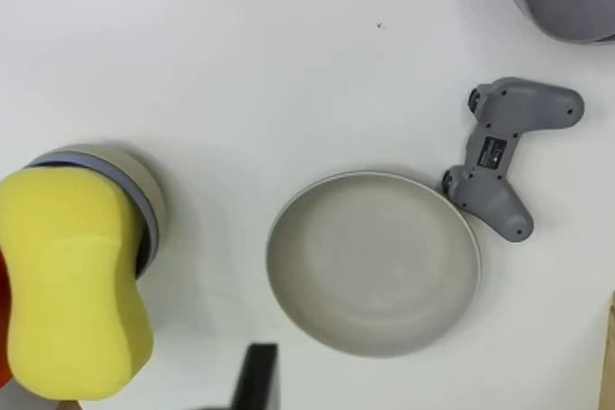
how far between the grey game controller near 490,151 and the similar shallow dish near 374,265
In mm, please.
about 182 mm
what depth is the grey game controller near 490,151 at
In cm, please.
about 62.9 cm
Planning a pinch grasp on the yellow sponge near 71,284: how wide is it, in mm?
about 116 mm
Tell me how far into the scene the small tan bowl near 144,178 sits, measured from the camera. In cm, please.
about 67.3 cm
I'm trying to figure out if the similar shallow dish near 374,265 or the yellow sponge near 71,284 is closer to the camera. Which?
the yellow sponge
